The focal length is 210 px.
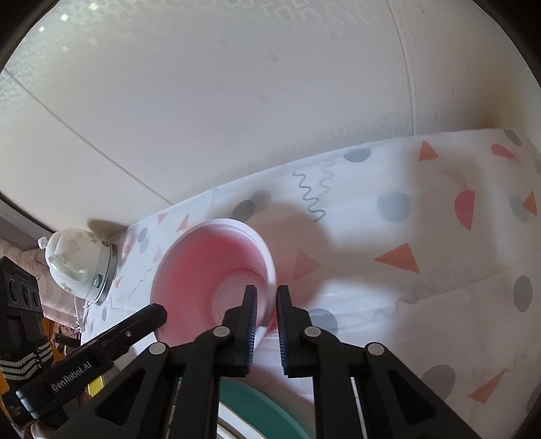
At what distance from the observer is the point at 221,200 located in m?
0.25

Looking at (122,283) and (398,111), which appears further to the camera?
(122,283)

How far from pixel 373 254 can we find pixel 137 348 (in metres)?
0.29

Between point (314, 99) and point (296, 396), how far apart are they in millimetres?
260

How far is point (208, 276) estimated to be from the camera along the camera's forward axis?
18.6cm

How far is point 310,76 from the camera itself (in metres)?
0.15

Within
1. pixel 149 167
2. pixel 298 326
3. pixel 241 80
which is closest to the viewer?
pixel 298 326

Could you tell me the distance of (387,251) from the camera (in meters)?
0.13

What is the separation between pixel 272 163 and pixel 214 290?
164 mm

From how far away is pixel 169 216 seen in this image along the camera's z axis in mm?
296

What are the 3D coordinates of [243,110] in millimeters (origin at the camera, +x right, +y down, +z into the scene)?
(-23, -131, 187)

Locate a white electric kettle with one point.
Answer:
(78,267)

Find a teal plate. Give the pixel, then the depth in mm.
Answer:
[267,409], 111 mm

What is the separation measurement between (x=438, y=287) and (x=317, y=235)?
10.2cm

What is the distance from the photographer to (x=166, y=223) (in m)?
0.29

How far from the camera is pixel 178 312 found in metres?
0.16

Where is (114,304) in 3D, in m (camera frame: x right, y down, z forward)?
(-0.274, 0.125, 0.286)

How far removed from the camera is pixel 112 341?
0.10m

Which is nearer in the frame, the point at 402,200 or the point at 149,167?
the point at 402,200
